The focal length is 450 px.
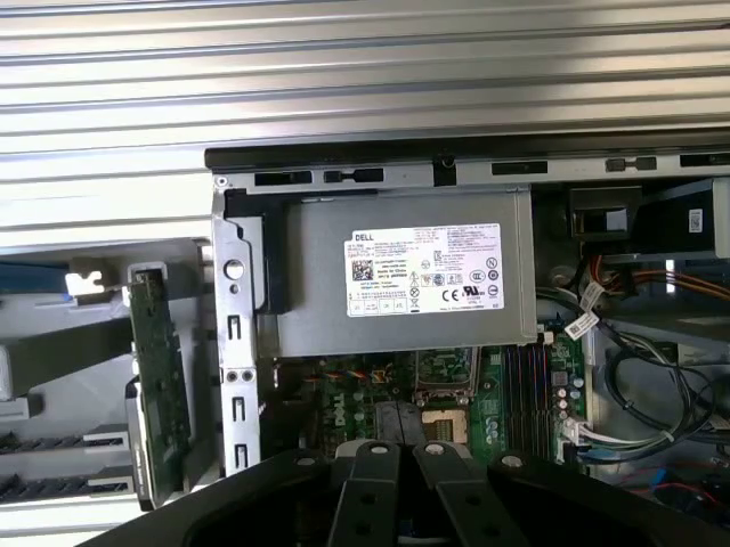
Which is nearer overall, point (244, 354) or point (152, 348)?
point (244, 354)

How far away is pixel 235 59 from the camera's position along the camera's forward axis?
373 mm

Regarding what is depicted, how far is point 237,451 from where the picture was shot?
0.685ft

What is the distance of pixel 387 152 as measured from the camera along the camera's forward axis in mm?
211

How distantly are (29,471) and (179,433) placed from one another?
5.82 inches

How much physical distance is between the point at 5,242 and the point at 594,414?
0.52m

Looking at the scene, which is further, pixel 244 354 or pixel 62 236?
pixel 62 236

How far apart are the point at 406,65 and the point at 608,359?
29.9 centimetres

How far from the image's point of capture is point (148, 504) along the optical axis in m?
0.31

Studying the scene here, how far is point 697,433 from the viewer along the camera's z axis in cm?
33.6

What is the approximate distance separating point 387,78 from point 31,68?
0.30m

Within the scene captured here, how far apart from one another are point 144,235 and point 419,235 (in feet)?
0.86

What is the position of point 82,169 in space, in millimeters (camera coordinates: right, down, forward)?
(-238, -92, 376)

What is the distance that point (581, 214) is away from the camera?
229 millimetres

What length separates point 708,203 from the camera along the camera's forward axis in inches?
8.99

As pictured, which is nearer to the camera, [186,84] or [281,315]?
[281,315]

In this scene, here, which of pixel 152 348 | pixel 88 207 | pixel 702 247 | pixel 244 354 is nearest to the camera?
pixel 244 354

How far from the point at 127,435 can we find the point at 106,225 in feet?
0.57

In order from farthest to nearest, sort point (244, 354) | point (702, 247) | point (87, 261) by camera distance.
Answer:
point (87, 261), point (702, 247), point (244, 354)

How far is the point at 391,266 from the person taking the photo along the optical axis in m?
0.22

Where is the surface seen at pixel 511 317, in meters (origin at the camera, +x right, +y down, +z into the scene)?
(0.073, 0.019, 0.224)

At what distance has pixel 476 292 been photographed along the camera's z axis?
0.736 feet

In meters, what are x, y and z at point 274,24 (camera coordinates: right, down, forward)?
(-0.076, -0.211, 0.372)
